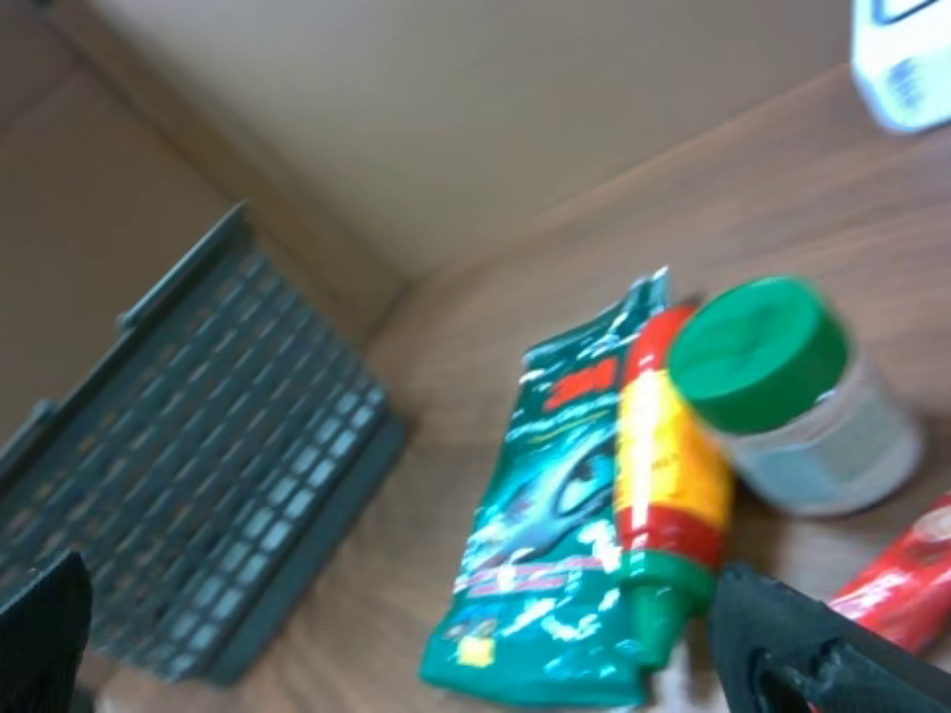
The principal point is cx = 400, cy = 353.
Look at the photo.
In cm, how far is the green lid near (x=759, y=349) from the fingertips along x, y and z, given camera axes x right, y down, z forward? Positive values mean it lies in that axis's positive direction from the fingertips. 13.6, -3.7, 14.7
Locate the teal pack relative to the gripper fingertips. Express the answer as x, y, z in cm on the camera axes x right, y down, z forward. 6.5, 10.6, 21.8
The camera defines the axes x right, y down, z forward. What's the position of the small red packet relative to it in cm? 18.0, 6.9, 21.2
